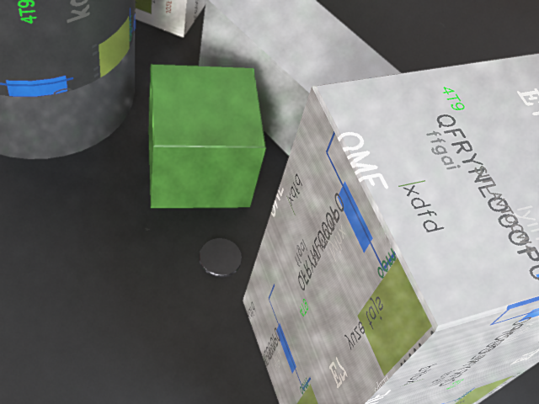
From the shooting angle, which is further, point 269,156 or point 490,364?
point 269,156

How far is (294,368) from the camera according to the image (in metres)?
0.217

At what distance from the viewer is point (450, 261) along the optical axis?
138mm

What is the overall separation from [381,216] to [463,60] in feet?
0.859

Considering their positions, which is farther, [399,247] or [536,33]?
[536,33]

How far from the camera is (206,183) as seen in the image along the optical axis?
271 millimetres

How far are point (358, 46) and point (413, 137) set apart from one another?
152 mm

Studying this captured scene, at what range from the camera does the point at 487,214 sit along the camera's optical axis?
0.482 feet

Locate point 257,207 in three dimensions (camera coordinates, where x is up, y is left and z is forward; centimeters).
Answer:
(-0.2, 0.6, 29.1)

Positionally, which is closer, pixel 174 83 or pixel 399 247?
pixel 399 247

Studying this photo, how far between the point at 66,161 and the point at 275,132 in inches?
3.84

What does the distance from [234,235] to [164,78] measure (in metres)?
0.073

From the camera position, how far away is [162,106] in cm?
25.7

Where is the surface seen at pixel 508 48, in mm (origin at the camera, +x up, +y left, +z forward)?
(92, -143, 386)

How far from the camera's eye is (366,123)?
0.513 feet

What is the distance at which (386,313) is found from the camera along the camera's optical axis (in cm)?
14.7

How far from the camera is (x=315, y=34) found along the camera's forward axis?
0.297 m
